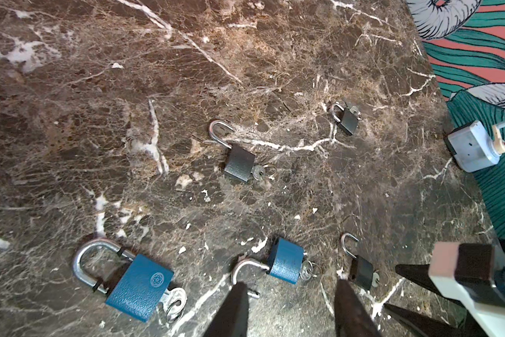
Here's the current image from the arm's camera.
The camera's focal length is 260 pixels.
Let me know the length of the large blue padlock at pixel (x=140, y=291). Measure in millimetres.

Probably 93 millimetres.

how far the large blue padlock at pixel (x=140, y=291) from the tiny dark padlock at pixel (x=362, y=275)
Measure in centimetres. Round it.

Somewhere around 25 centimetres.

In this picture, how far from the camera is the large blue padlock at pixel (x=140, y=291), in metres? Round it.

Looks like 0.20 metres.

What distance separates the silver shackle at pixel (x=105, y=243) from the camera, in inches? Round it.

Depth: 8 inches.

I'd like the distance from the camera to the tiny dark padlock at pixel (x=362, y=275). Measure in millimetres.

About 329 millimetres from the camera.

